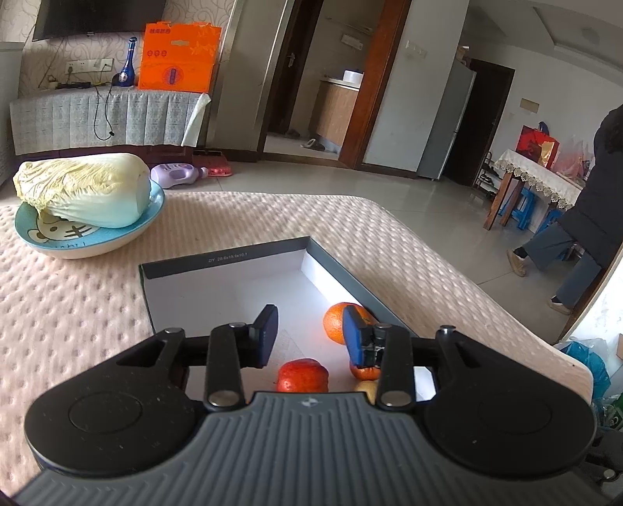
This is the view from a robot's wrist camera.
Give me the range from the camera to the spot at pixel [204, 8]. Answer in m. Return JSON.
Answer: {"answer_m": 1.33}
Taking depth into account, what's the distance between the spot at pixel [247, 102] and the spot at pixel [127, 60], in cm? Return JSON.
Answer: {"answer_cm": 91}
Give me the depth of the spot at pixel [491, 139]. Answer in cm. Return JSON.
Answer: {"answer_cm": 338}
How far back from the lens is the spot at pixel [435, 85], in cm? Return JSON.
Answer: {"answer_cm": 248}
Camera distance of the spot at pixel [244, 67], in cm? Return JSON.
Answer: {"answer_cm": 169}
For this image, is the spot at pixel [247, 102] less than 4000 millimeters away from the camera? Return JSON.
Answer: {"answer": true}
